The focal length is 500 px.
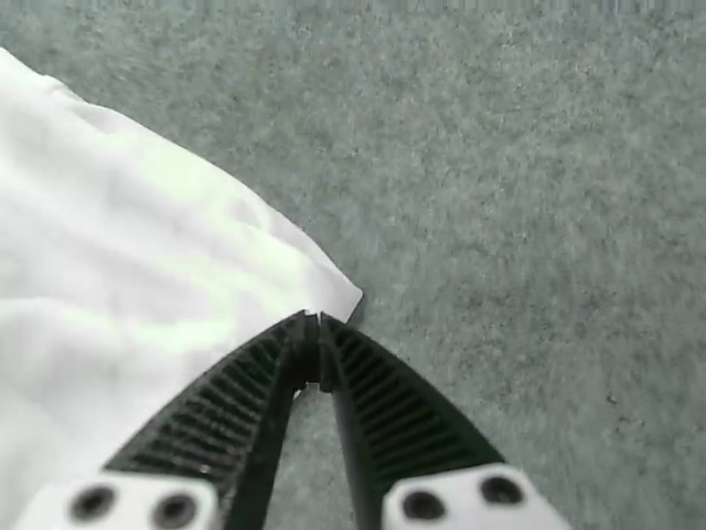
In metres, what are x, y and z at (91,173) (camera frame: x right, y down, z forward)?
(-0.092, -0.030, 0.180)

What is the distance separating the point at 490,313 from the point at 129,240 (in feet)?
0.429

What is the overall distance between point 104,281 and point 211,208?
43 mm

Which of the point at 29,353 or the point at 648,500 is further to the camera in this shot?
the point at 648,500

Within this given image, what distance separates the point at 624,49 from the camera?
0.190 meters

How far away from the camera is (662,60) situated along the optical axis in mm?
190

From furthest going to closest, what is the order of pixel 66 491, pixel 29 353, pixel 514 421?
pixel 514 421, pixel 29 353, pixel 66 491

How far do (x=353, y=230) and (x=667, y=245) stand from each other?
0.386 ft

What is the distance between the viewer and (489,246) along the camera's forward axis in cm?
18.7

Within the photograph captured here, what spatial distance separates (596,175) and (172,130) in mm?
159

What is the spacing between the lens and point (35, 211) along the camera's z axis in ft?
0.588

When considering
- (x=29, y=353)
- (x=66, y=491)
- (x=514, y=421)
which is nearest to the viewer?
(x=66, y=491)

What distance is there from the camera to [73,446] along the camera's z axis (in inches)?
6.32

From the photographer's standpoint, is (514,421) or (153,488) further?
(514,421)

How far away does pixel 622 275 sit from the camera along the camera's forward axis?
0.187m

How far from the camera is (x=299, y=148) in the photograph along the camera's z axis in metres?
0.187

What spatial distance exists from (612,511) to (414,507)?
0.152 meters

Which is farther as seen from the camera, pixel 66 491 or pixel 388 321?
pixel 388 321

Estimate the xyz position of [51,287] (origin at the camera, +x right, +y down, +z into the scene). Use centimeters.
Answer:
(-9.8, 1.0, 16.6)

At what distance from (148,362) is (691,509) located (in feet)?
0.665

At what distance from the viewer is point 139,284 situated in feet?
0.544

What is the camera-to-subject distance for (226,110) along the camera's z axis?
187 millimetres

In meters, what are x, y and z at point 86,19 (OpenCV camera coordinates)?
(-0.097, -0.089, 0.188)
